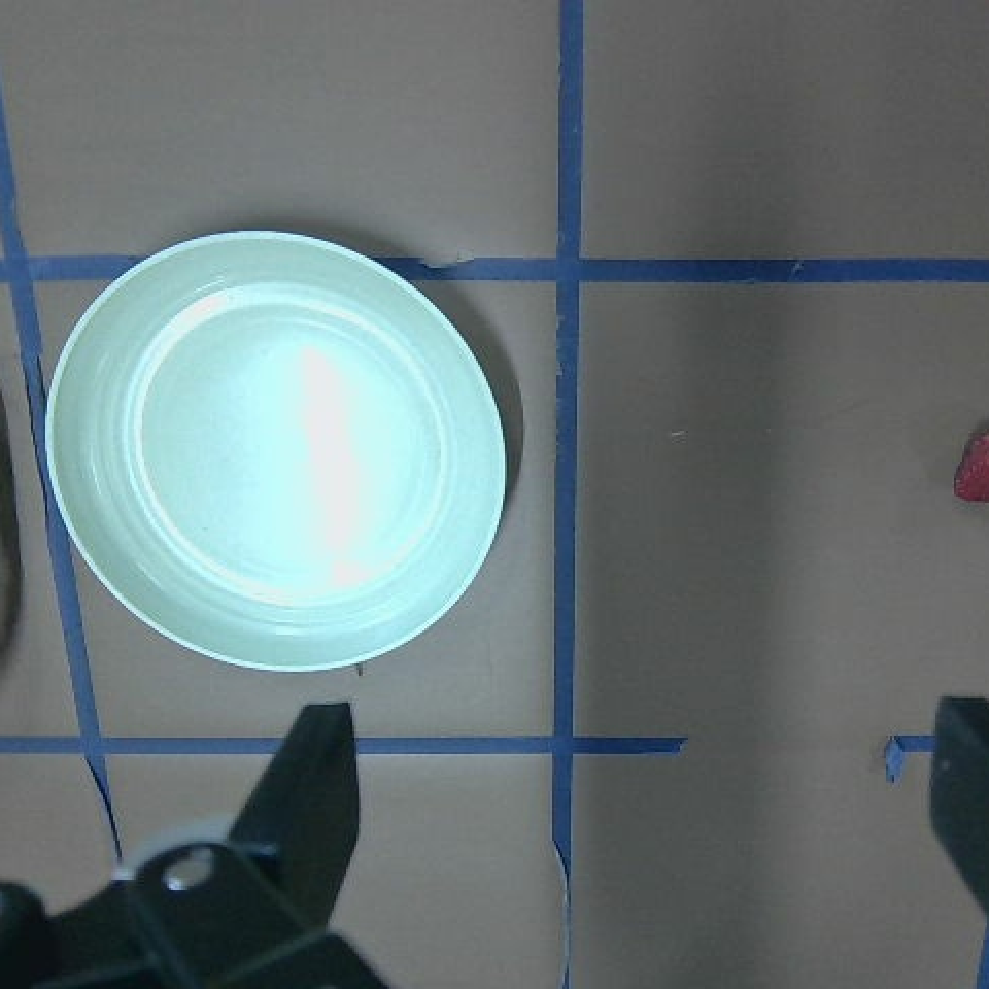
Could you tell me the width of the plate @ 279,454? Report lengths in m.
~0.198 metres
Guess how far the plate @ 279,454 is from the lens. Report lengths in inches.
~17.2 inches
